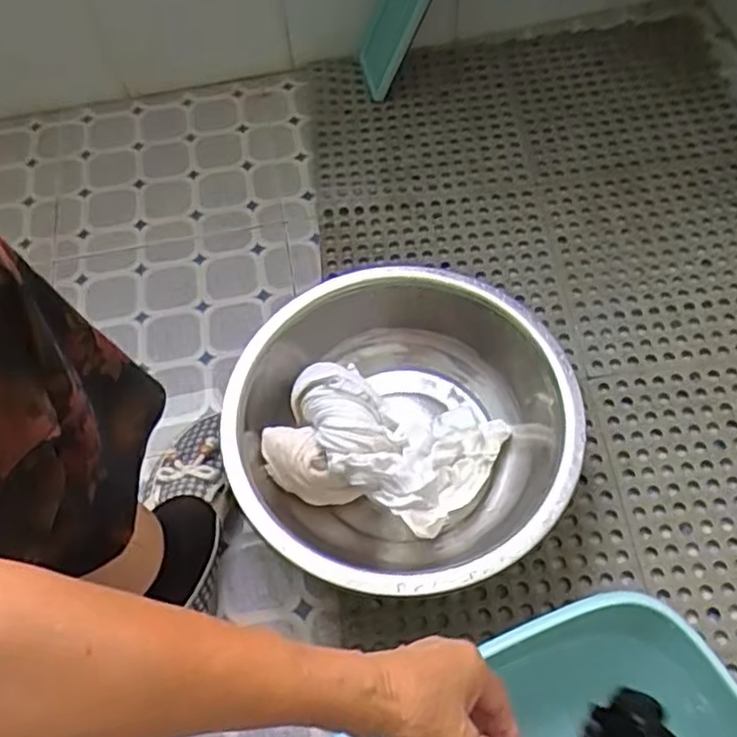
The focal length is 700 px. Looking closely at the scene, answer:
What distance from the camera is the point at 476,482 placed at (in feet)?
2.21

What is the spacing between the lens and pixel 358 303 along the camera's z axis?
72.8 cm

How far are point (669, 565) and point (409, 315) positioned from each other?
1.148ft

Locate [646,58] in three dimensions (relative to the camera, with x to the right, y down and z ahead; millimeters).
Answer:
(399, -446, 1001)

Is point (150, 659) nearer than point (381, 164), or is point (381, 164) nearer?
point (150, 659)

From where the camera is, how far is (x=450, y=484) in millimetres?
653

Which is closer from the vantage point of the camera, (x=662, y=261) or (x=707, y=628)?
(x=707, y=628)

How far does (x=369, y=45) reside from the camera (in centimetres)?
98.5

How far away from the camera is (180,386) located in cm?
80.2

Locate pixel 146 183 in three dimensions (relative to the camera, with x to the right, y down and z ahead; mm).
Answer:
(-311, -260, 978)

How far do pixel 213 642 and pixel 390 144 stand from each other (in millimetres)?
763

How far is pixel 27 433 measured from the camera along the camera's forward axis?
0.33 meters

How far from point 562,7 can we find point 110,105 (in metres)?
0.70

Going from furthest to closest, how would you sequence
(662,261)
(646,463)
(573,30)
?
(573,30) → (662,261) → (646,463)

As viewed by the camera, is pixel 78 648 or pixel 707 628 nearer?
pixel 78 648

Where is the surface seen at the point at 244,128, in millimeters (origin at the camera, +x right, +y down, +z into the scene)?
(-177, -344, 997)

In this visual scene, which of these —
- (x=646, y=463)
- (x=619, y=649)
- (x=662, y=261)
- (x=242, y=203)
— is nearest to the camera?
(x=619, y=649)

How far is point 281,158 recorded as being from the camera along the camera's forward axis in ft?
3.15

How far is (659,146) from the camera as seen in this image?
0.92 metres

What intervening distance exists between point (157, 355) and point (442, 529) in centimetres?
39.0

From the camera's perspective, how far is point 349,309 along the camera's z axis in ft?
2.38

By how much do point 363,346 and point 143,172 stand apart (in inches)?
19.28

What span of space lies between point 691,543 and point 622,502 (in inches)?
2.79
